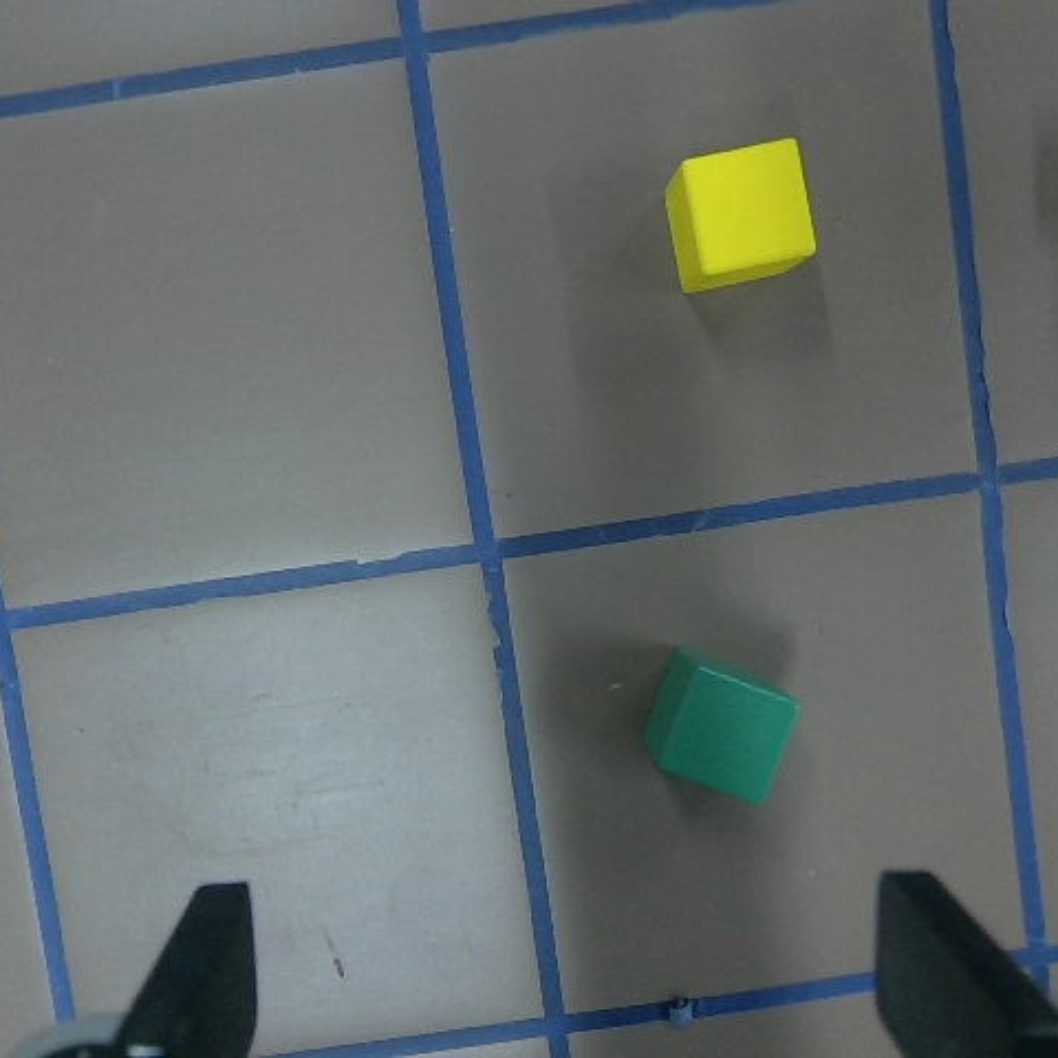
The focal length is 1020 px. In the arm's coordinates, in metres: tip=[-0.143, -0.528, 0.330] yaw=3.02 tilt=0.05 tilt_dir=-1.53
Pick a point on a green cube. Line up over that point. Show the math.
Green cube: at (719, 726)
Where the gripper would land: (509, 609)
Error right in the picture ≈ 0.090 m
Error up in the picture ≈ -0.045 m
Picture right, in the arm's axes = (cos(yaw), sin(yaw)) = (cos(3.02), sin(3.02)) = (-0.993, 0.121)
Picture up, in the arm's axes = (-sin(yaw), cos(yaw)) = (-0.121, -0.993)
Move = error right × picture right + error up × picture up = 0.090 × (-0.993, 0.121) + (-0.045) × (-0.121, -0.993) = (-0.084, 0.056) m
New position = tip + move = (-0.143, -0.528) + (-0.084, 0.056) = (-0.227, -0.472) m
Distance to move = √((-0.084)² + 0.056²) = 0.101 m
Lined up before the move (within 0.02 m)? 0.101 ≥ 0.02, so no
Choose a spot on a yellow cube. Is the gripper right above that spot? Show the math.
Yellow cube: at (739, 203)
Where the gripper would land: (509, 609)
Error right in the picture ≈ 0.098 m
Error up in the picture ≈ 0.178 m
Picture right, in the arm's axes = (cos(yaw), sin(yaw)) = (cos(3.02), sin(3.02)) = (-0.993, 0.121)
Picture up, in the arm's axes = (-sin(yaw), cos(yaw)) = (-0.121, -0.993)
Move = error right × picture right + error up × picture up = 0.098 × (-0.993, 0.121) + 0.178 × (-0.121, -0.993) = (-0.119, -0.165) m
New position = tip + move = (-0.143, -0.528) + (-0.119, -0.165) = (-0.262, -0.693) m
Distance to move = √((-0.119)² + (-0.165)²) = 0.203 m
Lined up (within 0.02 m)? 0.203 ≥ 0.02, so no
